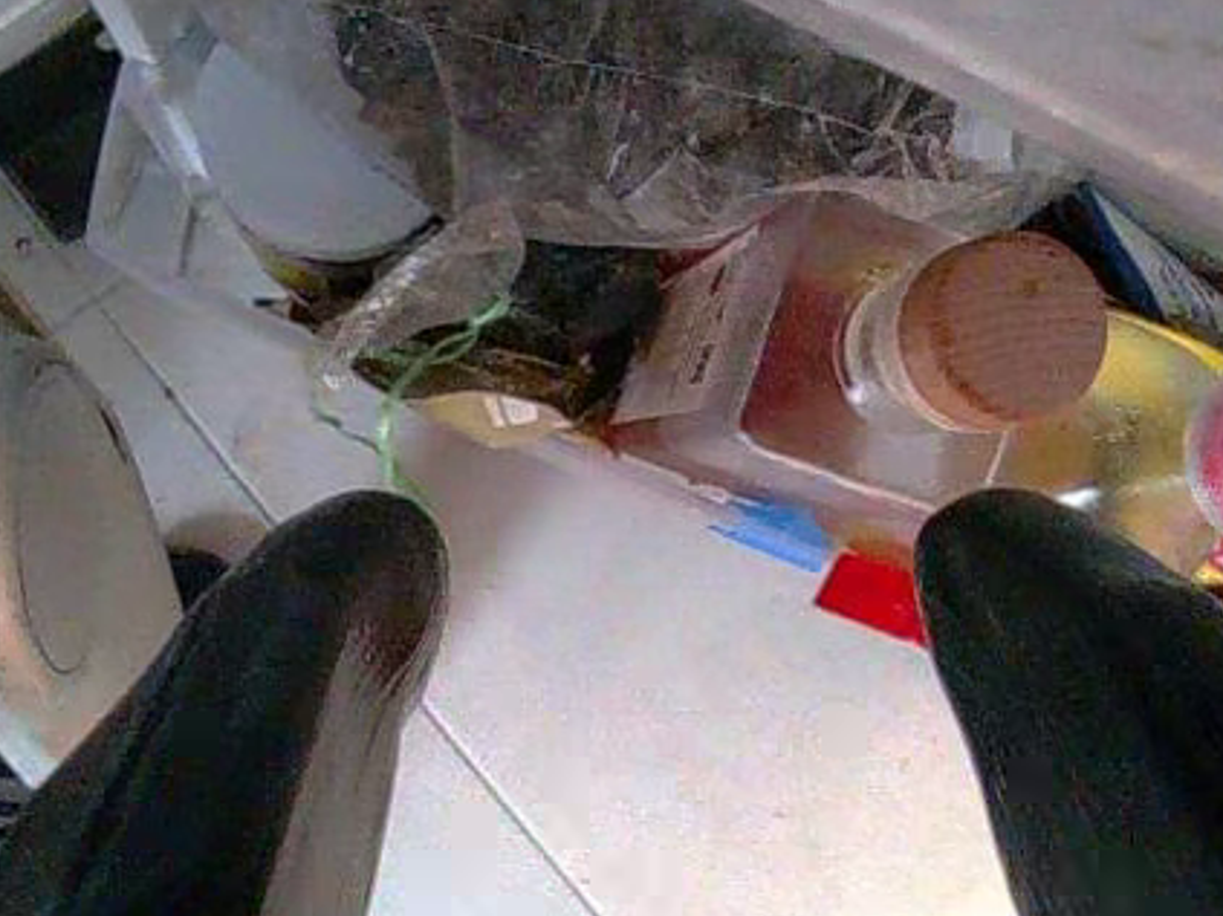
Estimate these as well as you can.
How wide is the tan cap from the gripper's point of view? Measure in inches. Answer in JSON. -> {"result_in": 1.3}
